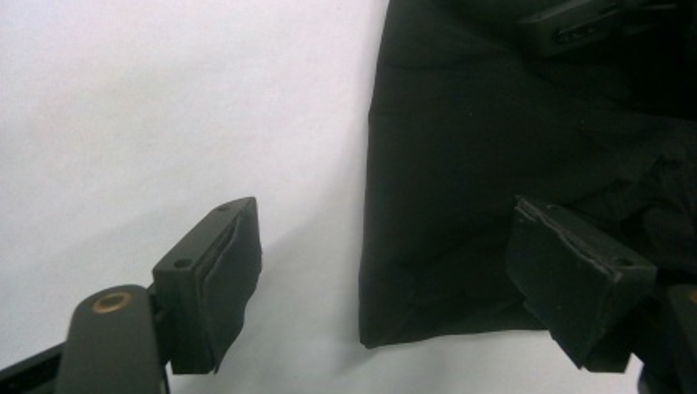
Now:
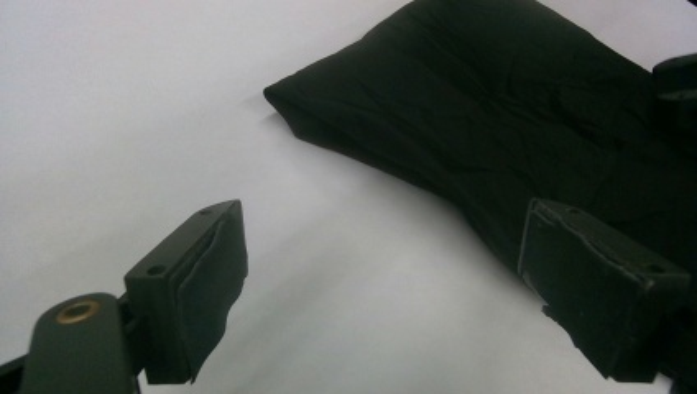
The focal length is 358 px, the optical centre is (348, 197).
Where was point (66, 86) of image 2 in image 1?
out of view
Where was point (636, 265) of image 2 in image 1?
on the gripper
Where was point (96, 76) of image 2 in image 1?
out of view
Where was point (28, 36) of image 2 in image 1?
out of view
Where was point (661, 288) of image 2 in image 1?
on the gripper
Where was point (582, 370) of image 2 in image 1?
hidden
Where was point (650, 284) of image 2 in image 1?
on the gripper
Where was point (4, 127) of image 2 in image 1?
out of view
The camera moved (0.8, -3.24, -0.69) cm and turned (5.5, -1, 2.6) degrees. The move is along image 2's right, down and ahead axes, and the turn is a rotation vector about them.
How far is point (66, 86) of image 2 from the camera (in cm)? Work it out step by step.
Match in image 1: out of view, so can't triangulate
Estimated depth ≈ 17.2 cm
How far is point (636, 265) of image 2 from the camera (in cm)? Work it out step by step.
Match in image 1: it moves with the camera, so can't triangulate
Estimated depth ≈ 6.5 cm
